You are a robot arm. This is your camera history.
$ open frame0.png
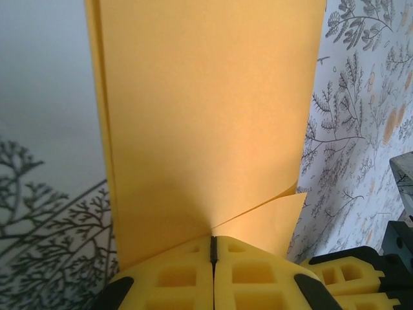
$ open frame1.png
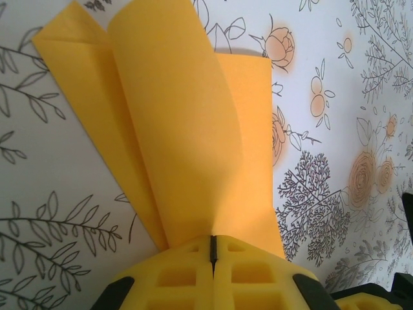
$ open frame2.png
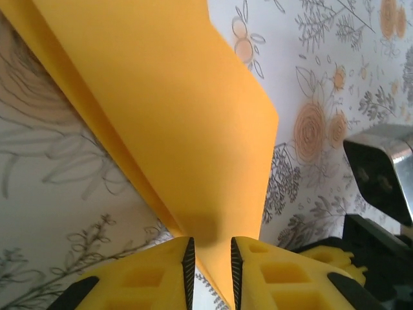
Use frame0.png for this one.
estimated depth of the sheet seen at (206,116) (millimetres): 78
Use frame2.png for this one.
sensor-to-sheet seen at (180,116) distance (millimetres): 97
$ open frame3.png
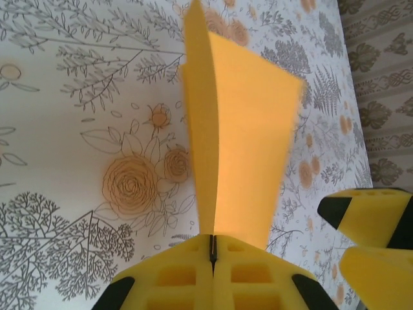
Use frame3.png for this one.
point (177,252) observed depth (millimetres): 77
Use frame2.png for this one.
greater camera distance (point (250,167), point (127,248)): point (250,167)
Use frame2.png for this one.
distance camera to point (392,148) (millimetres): 107
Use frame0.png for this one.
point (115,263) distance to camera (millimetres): 69
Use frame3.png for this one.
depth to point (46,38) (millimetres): 141
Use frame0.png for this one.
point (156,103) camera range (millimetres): 65
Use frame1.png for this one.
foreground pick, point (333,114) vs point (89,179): point (89,179)
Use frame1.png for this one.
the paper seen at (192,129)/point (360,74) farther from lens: point (360,74)
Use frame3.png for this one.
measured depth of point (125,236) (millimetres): 159
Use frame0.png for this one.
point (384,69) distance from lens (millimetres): 194
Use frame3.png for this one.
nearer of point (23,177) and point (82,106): point (23,177)
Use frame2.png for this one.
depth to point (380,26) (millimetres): 226
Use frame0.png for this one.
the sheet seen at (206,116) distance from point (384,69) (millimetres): 190
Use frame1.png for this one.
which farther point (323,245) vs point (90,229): point (323,245)
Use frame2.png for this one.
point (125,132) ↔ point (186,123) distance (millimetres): 24
